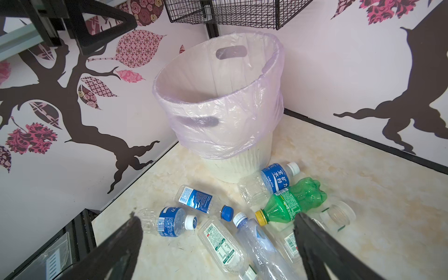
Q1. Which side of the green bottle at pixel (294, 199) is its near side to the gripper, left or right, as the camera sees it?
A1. Left

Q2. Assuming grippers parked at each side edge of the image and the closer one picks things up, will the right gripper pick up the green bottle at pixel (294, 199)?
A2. Yes

